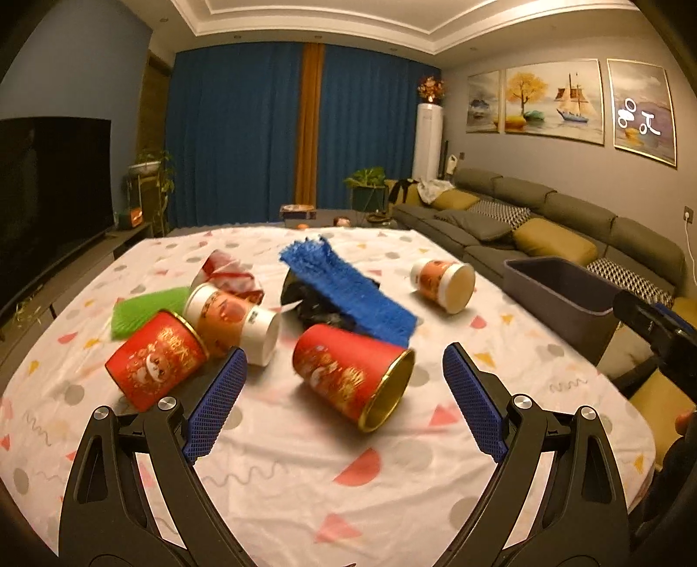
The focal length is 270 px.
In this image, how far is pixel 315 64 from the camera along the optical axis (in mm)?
2502

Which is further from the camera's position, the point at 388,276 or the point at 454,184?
the point at 454,184

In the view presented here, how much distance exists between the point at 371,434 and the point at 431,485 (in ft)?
0.211

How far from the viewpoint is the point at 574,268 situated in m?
0.431

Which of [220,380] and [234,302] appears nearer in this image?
[220,380]

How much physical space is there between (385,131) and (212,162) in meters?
2.230

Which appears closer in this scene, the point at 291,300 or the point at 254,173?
the point at 291,300

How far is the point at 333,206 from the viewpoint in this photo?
333.0 cm

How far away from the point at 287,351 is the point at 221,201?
3.205 metres

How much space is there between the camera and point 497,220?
180.1cm

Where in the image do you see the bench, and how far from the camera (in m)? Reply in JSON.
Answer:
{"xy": [305, 489], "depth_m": 0.135}

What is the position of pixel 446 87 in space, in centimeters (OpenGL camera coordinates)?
(142.3, 268.1, -283.6)

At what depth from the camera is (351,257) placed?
0.522 meters

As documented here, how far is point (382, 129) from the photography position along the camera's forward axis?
3.070 metres

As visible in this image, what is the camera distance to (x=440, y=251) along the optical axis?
1.974 ft

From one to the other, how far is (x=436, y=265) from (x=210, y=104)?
3.386 metres

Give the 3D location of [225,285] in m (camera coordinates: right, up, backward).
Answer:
(-0.134, -0.008, -0.275)

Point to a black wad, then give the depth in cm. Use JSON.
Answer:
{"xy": [314, 305], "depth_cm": 29.0}

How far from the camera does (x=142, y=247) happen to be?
1.706ft
